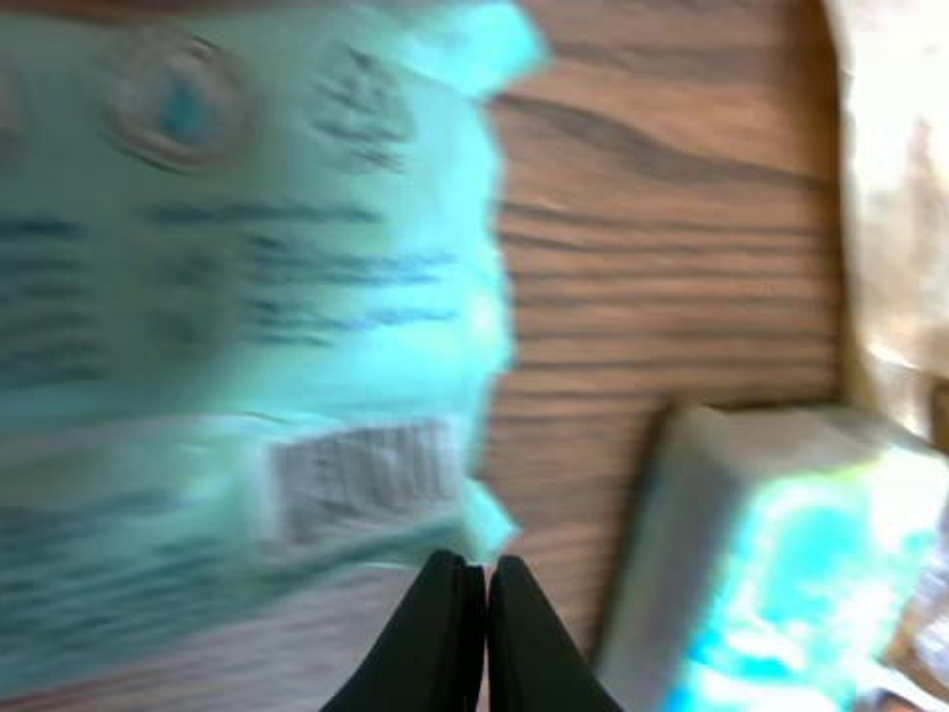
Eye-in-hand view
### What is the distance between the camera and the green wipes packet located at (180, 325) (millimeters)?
86

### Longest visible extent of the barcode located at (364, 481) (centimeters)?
3.0

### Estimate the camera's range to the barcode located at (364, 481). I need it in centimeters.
10.4

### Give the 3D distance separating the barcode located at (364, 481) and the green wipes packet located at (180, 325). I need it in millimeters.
37

